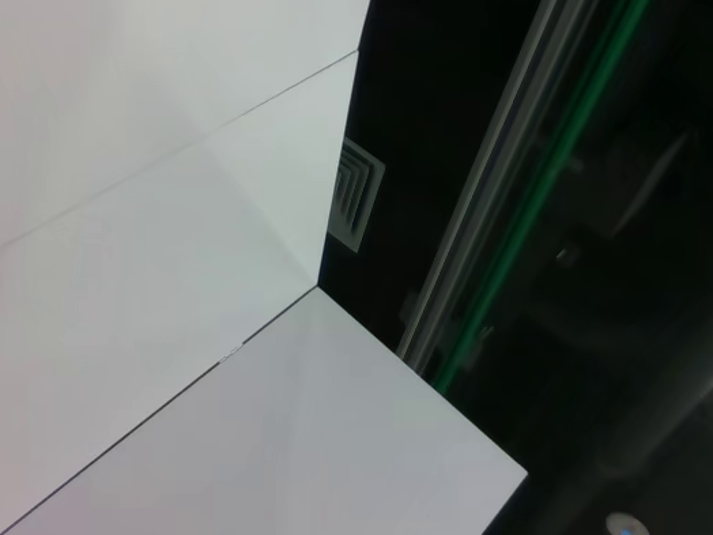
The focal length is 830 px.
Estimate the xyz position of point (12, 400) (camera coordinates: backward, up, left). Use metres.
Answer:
(-0.750, -0.121, 0.311)

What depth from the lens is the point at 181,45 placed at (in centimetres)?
66.2

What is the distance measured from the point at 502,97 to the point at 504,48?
8.64 inches

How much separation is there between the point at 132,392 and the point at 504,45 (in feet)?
5.937

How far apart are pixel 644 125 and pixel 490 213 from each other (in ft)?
1.660

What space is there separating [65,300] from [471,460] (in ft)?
1.912

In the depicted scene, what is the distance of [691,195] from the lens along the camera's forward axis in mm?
2350

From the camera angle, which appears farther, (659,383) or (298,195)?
(659,383)

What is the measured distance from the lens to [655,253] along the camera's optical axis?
252.3 cm

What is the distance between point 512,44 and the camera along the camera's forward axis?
2391 millimetres

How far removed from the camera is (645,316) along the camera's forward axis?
267.7cm

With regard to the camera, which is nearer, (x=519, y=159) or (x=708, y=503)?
(x=519, y=159)

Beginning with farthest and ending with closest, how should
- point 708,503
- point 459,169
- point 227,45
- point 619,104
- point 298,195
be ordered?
point 708,503
point 459,169
point 619,104
point 298,195
point 227,45

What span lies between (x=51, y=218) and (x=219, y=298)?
0.326 metres

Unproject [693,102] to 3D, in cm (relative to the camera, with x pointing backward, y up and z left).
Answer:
(-220.5, 43.0, -87.8)

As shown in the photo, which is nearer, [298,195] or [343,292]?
[298,195]

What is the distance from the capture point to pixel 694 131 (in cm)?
224.4

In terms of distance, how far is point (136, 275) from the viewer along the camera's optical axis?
2.613ft

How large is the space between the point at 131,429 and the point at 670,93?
178.4 centimetres

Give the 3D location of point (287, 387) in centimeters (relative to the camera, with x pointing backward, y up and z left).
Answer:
(-106.6, -15.5, 8.9)

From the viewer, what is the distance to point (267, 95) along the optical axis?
0.802m

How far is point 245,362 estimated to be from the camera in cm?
106.9

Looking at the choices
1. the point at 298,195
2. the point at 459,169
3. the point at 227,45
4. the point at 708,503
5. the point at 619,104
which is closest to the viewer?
the point at 227,45
